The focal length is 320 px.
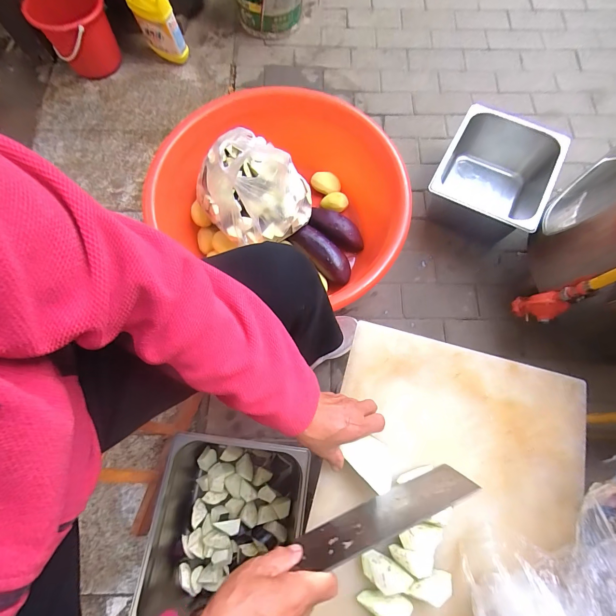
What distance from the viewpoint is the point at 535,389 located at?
486 millimetres

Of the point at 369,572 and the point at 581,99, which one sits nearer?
the point at 369,572

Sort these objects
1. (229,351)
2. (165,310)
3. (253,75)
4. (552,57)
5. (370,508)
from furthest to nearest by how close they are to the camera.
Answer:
(552,57) → (253,75) → (370,508) → (229,351) → (165,310)

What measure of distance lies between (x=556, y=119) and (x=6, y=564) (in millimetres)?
1512

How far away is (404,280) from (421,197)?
28.2 centimetres

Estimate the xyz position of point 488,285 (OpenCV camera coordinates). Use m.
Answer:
(0.492, -0.063, 0.874)

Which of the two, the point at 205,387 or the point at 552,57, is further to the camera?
the point at 552,57

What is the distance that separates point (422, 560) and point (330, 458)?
0.168 m

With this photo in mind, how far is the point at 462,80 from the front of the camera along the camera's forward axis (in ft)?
3.733

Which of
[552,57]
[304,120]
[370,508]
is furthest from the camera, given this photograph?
[552,57]

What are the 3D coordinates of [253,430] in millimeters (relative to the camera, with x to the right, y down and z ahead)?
(-127, 288, 751)

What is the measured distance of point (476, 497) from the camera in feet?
1.457

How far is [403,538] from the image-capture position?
41.2 cm

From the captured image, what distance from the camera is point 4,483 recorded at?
0.181 metres

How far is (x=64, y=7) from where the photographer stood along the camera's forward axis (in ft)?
2.673

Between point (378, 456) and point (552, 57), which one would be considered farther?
point (552, 57)

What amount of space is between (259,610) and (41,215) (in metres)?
0.333

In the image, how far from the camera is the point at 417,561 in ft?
1.319

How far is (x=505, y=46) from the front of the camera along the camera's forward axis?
1.187 m

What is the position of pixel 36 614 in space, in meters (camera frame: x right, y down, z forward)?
(-0.275, 0.312, 0.325)

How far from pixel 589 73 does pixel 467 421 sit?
1.434m

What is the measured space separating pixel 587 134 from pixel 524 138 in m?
0.387

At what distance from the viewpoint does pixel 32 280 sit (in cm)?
18.6
